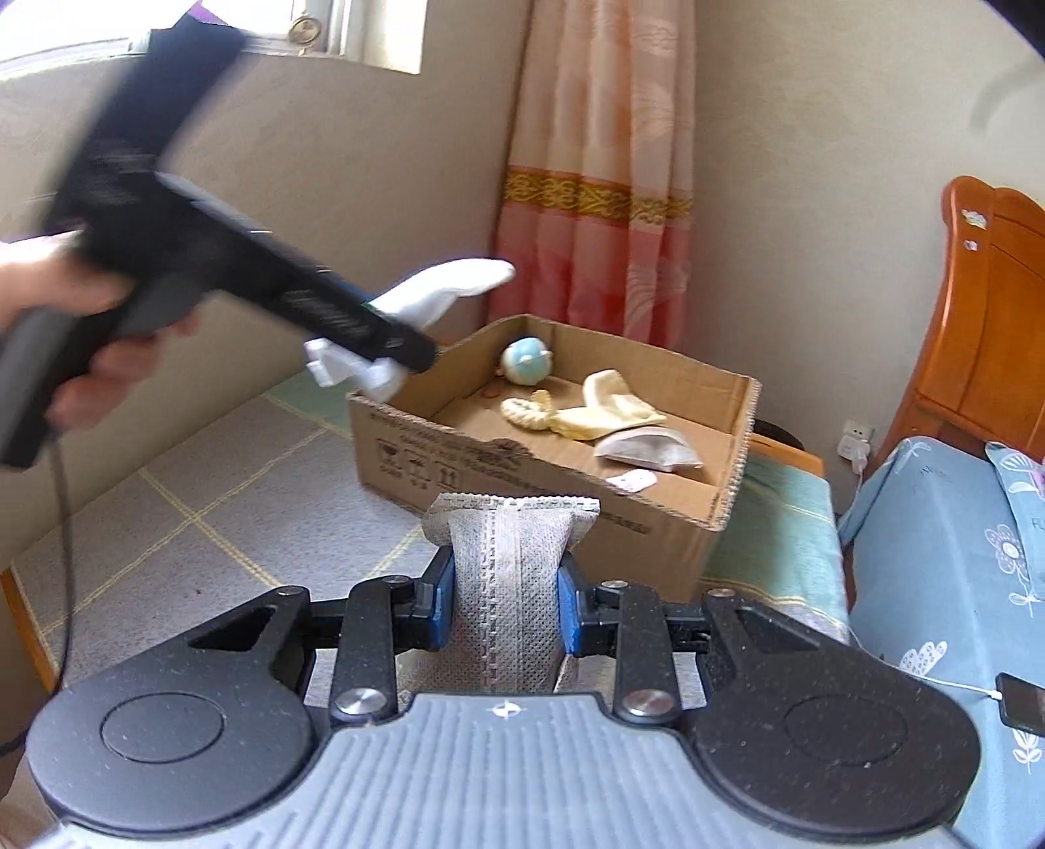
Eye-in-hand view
The width across the blue-and-white round toy works out to 1.9in.
In this photo, of the cardboard box and the blue-and-white round toy, the one closer to the camera is the cardboard box.
